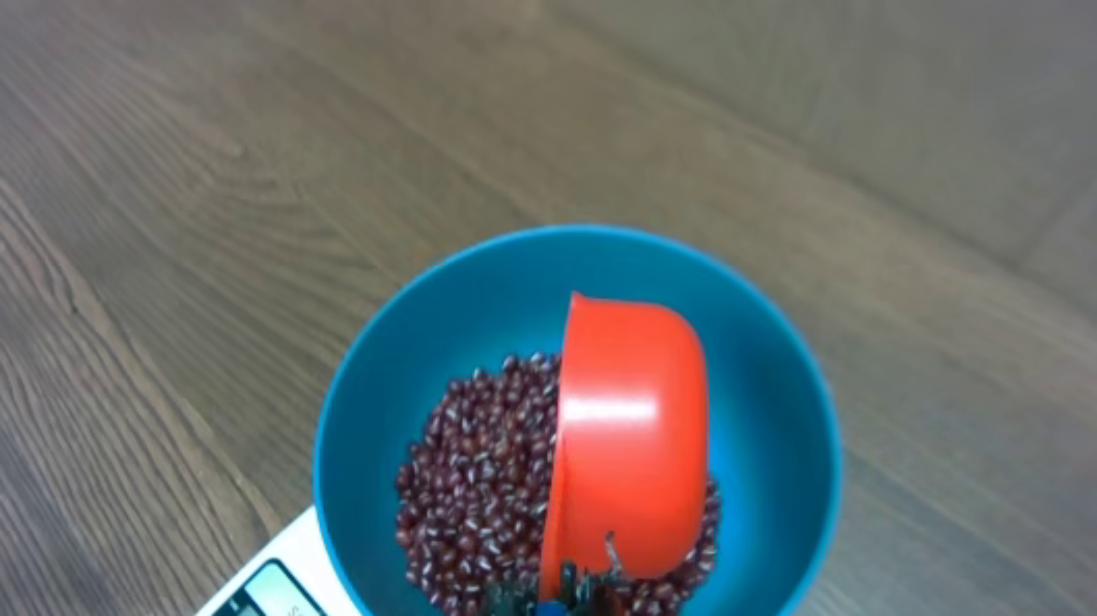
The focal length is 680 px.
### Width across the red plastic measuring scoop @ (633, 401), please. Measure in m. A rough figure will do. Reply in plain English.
Edge to edge, the red plastic measuring scoop @ (633, 401) spans 0.03 m.

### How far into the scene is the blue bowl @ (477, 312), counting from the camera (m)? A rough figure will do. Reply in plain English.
The camera is separated from the blue bowl @ (477, 312) by 0.27 m.

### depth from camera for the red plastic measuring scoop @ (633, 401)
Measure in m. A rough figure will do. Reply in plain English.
The depth at the red plastic measuring scoop @ (633, 401) is 0.13 m.

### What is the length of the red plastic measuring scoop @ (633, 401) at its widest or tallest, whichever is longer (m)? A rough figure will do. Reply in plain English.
The longest side of the red plastic measuring scoop @ (633, 401) is approximately 0.05 m.

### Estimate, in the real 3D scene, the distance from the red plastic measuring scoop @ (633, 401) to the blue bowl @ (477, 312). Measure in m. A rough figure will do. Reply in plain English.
The estimated distance from the blue bowl @ (477, 312) to the red plastic measuring scoop @ (633, 401) is 0.16 m.

